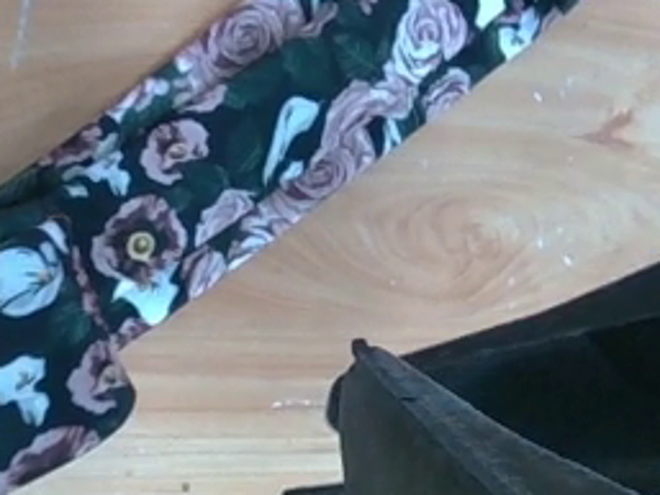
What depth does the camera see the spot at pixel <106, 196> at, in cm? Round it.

Around 25 cm

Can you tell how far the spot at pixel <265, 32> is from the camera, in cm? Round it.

Around 28 cm

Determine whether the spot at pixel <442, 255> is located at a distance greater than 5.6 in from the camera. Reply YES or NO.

YES

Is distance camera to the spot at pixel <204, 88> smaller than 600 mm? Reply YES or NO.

YES

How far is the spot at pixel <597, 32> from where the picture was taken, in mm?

Around 369 mm

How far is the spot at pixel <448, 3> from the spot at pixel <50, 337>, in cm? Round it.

Around 16 cm

